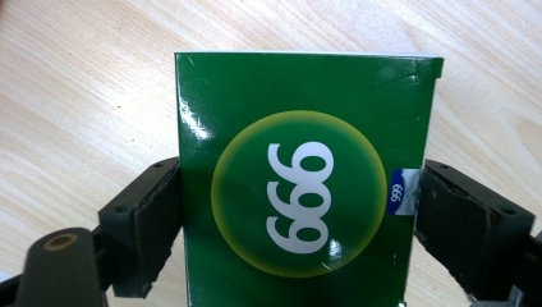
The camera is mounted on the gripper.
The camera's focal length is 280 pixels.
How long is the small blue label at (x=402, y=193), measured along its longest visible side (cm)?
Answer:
Roughly 1.4 cm at its longest.
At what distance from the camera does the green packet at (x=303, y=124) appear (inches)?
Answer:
3.2 in.
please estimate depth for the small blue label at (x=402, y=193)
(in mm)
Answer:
It's about 85 mm away.
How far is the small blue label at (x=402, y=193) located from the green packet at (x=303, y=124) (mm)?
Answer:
It's about 38 mm.
